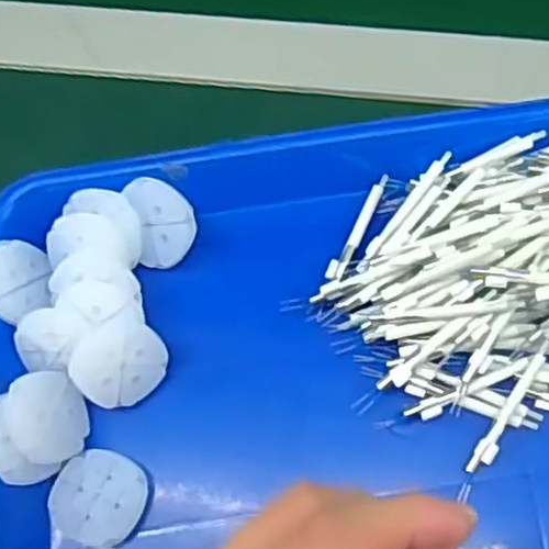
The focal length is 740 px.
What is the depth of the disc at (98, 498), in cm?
28.9
